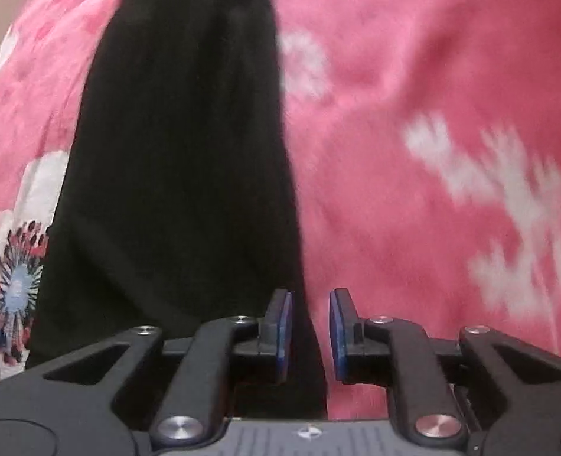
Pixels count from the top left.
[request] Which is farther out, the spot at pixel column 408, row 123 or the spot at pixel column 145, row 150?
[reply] spot at pixel column 145, row 150
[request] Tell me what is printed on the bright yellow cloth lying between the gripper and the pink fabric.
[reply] That cloth is black and looks plain, not yellow.
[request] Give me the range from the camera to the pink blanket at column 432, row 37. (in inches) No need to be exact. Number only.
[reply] 10
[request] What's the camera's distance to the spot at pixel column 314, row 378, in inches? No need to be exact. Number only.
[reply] 8
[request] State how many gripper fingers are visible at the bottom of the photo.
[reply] There are two gripper fingers visible.
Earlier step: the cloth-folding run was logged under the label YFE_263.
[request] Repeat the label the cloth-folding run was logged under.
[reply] The run was logged under the label YFE_263.
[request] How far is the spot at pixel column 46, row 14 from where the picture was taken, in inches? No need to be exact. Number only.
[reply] 23
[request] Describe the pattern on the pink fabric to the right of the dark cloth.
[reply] White floral or branch-like shapes
